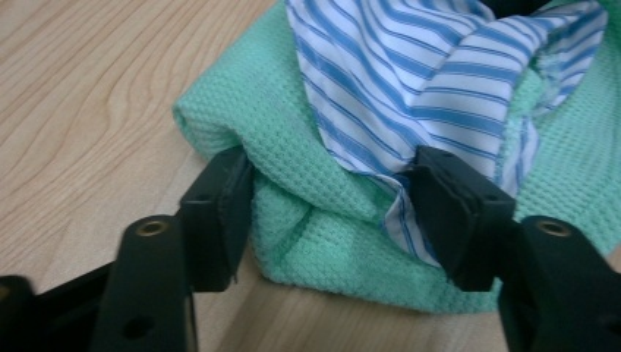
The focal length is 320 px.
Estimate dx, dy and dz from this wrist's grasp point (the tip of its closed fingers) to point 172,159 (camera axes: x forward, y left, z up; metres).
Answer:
(0.001, 0.059, 0.008)

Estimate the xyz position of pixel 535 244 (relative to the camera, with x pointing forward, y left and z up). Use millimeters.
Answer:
(60, -43, -13)

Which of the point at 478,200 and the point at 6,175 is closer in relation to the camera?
the point at 478,200

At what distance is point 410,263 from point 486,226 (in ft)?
0.09

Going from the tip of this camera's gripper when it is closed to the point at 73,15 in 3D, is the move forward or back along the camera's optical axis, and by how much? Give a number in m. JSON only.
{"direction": "forward", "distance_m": 0.024}

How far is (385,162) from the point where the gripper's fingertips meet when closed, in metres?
0.03

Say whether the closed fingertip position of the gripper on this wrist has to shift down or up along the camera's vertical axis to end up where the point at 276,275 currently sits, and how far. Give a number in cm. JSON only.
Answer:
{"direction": "down", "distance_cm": 2.7}

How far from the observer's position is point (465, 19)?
11.4 centimetres

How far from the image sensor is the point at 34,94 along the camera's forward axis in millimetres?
120

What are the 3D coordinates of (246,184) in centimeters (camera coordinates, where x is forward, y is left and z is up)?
(8.4, 1.7, -0.2)

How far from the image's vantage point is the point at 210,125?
9.1cm

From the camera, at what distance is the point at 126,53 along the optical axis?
0.13 meters

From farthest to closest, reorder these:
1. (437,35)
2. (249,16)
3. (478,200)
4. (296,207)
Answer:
(249,16)
(437,35)
(296,207)
(478,200)

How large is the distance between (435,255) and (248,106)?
66mm

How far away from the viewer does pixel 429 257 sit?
87 mm

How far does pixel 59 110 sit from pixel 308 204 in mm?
102

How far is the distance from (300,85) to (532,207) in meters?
0.08

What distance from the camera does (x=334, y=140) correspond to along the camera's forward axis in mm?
90

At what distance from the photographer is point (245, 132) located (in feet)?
0.29

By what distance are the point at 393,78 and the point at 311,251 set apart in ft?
0.20

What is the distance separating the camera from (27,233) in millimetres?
100

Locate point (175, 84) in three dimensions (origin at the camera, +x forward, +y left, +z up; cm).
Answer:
(12.5, 5.3, 3.6)

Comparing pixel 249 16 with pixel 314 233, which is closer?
pixel 314 233

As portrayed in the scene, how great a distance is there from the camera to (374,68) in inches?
4.01

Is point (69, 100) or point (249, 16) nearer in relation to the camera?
point (69, 100)

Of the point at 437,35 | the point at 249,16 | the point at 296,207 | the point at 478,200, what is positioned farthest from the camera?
the point at 249,16
